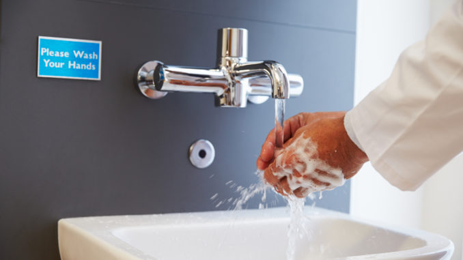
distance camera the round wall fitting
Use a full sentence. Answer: From the lens, the round wall fitting is about 147 centimeters away.
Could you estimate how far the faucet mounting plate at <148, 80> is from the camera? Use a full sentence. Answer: The range from the camera to the faucet mounting plate at <148, 80> is 138 centimeters.
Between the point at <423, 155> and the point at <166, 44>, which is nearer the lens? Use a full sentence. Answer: Of the point at <166, 44> and the point at <423, 155>, nearest the camera position is the point at <423, 155>.
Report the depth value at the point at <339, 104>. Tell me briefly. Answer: The depth at the point at <339, 104> is 162 centimeters.
